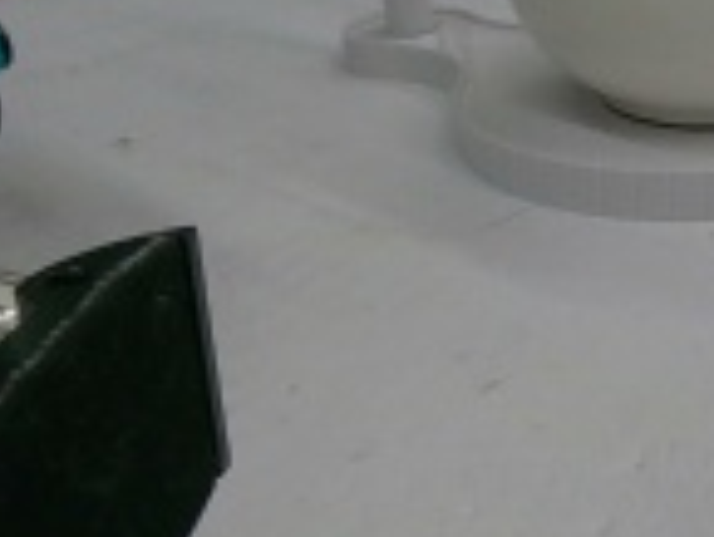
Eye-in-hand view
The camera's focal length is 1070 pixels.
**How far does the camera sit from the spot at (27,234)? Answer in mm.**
~345 millimeters

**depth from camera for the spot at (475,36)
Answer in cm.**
~44.2 centimeters

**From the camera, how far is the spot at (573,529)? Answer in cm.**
~18.7 centimeters

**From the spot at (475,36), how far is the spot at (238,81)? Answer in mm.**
~100 millimeters

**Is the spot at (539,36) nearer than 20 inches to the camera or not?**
yes

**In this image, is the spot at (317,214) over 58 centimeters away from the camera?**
no

